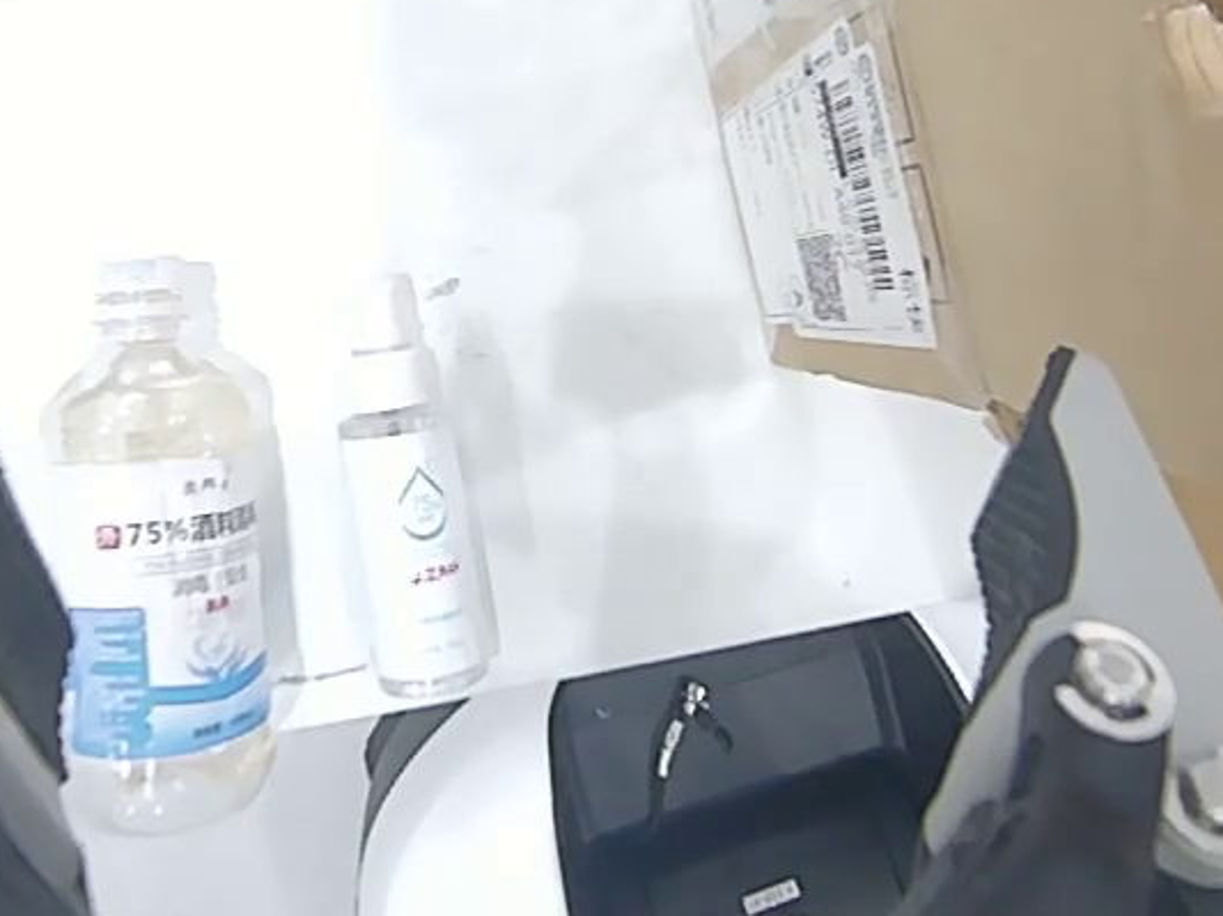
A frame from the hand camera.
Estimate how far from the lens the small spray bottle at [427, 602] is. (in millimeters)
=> 360 millimeters.
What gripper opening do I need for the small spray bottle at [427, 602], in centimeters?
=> 3.9 centimeters.
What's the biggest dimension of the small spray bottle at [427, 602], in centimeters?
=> 14.5 centimeters.
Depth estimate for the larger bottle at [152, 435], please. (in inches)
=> 13.4 inches.
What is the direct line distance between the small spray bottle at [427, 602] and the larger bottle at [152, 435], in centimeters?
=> 10.4 centimeters.
